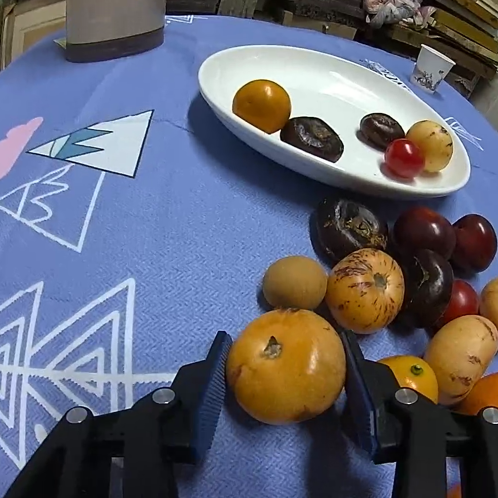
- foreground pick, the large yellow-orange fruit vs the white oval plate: The large yellow-orange fruit
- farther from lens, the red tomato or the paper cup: The paper cup
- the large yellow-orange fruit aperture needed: 1.6 in
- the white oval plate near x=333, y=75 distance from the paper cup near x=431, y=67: 10.4 in
